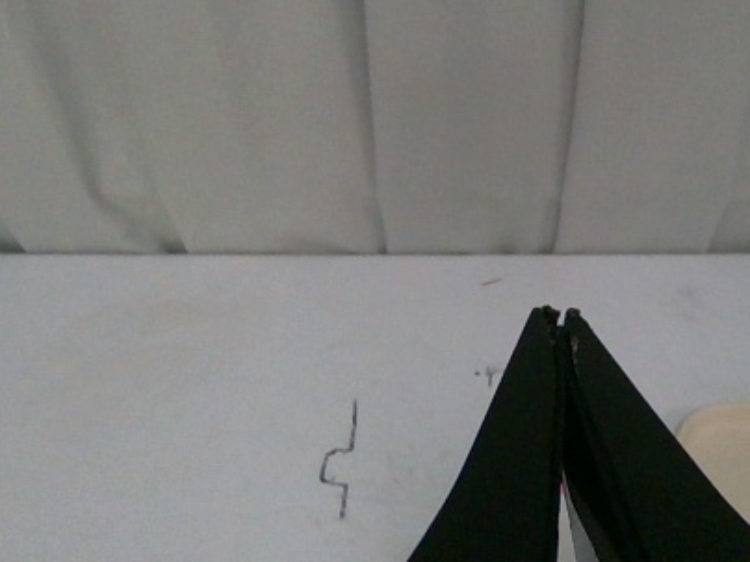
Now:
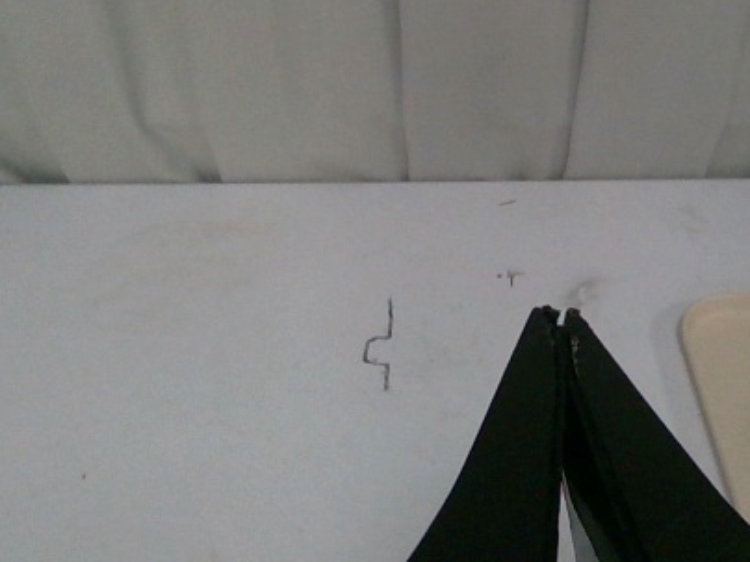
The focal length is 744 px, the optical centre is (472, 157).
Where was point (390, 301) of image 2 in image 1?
[355, 403]
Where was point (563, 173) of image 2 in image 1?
[552, 247]
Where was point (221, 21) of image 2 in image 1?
[174, 93]
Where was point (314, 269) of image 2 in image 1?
[275, 361]
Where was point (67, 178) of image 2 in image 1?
[22, 248]
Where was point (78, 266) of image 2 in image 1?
[21, 353]
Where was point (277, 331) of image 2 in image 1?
[228, 439]
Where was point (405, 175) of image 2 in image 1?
[382, 247]
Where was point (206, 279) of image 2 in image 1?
[157, 371]
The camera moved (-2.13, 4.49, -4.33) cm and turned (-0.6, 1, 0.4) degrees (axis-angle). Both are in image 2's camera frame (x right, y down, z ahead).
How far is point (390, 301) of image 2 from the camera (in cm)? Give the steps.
Same point in image 1: (355, 403)
Lens distortion: small
Without the rotation = (355, 403) rotated by (0.6, -1, -0.4) degrees = (344, 396)
Shift in y = 396 - 301 = 95 px
Pixels from centre = 396 - 157 = 239 px
Depth = (focal length × move down - pixels from centre × move ahead) / shift = (744 × 4.49 - 239 × (-4.33)) / 95 = (3340.56 - (-1034.87)) / 95 = 4375.43 / 95 = 46.1 cm
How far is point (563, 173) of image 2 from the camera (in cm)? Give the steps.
Same point in image 1: (552, 247)
Lens distortion: small
Without the rotation = (552, 247) rotated by (0.6, -1, -0.4) degrees = (539, 238)
Shift in y = 238 - 173 = 65 px
Pixels from centre = 238 - 157 = 81 px
Depth = (focal length × move down - pixels from centre × move ahead) / shift = (744 × 4.49 - 81 × (-4.33)) / 65 = (3340.56 - (-350.73)) / 65 = 3691.29 / 65 = 56.8 cm
